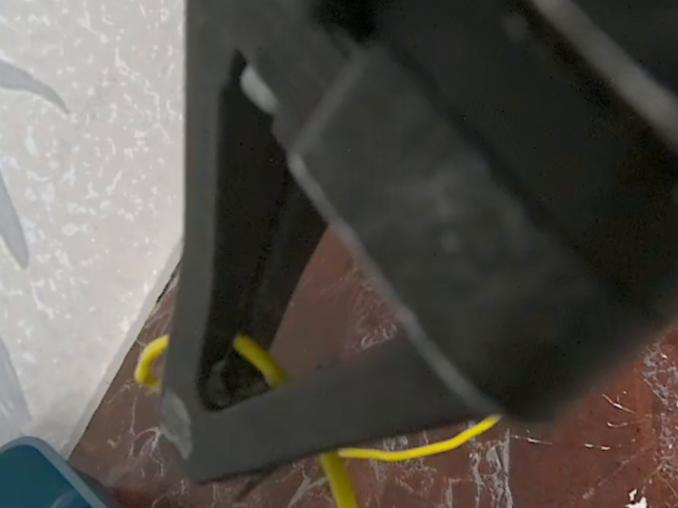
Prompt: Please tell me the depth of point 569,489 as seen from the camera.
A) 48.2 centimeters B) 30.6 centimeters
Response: B)

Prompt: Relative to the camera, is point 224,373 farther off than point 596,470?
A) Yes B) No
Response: B)

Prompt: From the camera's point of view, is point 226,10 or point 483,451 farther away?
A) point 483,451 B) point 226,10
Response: A)

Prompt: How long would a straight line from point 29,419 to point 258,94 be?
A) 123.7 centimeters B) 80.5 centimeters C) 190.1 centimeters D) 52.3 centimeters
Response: D)

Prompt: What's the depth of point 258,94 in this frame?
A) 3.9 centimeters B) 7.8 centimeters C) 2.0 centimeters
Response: B)

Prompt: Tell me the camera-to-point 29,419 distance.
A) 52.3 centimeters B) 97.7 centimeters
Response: A)

